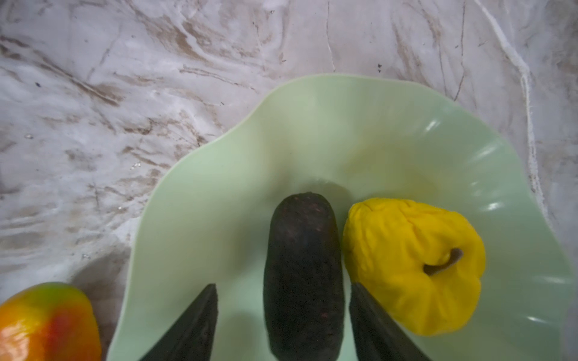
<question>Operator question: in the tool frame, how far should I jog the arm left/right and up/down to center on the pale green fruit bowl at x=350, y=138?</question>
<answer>3.7 centimeters right, 5.6 centimeters up</answer>
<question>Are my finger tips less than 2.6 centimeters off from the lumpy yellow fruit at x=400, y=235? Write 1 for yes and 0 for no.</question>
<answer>0</answer>
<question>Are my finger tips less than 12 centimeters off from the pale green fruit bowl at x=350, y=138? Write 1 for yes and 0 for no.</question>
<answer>1</answer>
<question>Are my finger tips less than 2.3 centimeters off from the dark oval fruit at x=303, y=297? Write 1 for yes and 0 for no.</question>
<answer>1</answer>
